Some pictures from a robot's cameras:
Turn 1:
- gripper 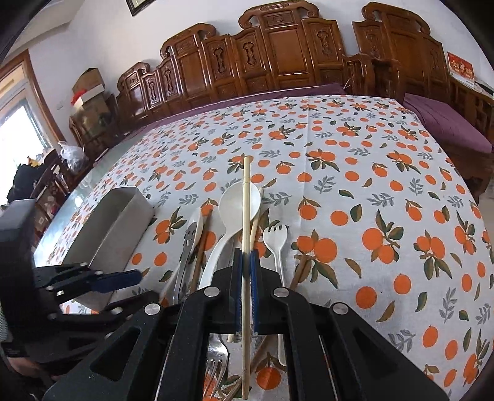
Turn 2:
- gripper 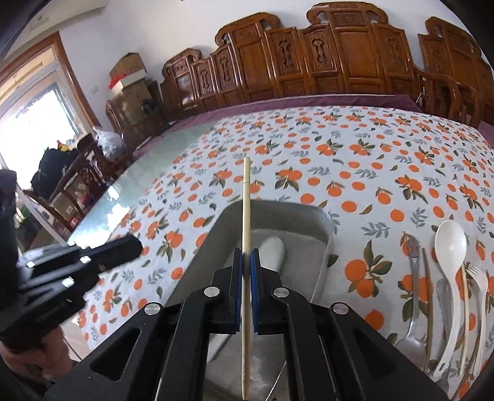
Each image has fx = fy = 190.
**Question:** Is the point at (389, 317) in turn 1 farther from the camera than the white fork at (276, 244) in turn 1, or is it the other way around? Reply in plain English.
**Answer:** The white fork at (276, 244) in turn 1, I'd say.

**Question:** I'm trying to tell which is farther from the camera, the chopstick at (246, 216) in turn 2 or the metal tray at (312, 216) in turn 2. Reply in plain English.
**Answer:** The metal tray, I'd say.

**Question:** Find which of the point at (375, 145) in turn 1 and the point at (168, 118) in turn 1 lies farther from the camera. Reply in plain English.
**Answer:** The more distant is the point at (168, 118) in turn 1.

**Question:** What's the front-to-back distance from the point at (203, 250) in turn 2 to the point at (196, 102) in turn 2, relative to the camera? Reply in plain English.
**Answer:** By about 1.269 metres.

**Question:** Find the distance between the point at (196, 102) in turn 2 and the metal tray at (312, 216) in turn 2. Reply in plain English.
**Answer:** Estimated: 1.669 metres.

